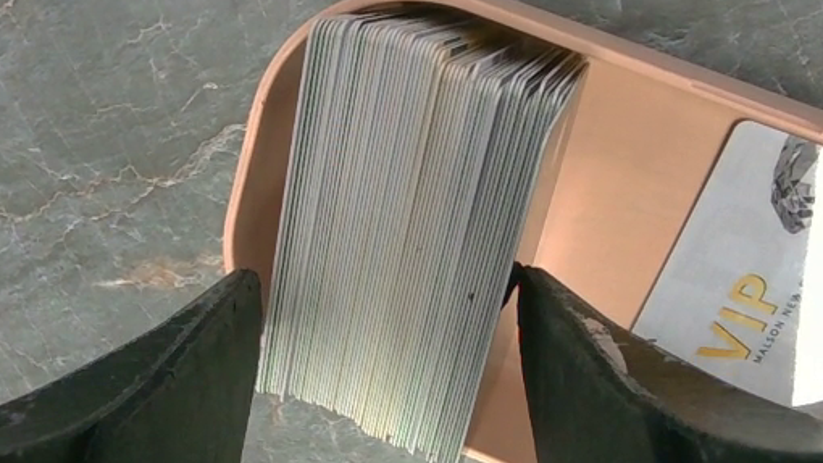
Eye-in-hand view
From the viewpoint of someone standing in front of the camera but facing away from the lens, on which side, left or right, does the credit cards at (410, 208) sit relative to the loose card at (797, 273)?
left

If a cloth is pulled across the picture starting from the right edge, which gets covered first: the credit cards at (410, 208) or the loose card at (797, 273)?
the loose card

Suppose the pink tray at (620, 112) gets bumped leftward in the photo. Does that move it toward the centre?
yes

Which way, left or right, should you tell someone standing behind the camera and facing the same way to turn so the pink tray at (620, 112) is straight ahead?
right

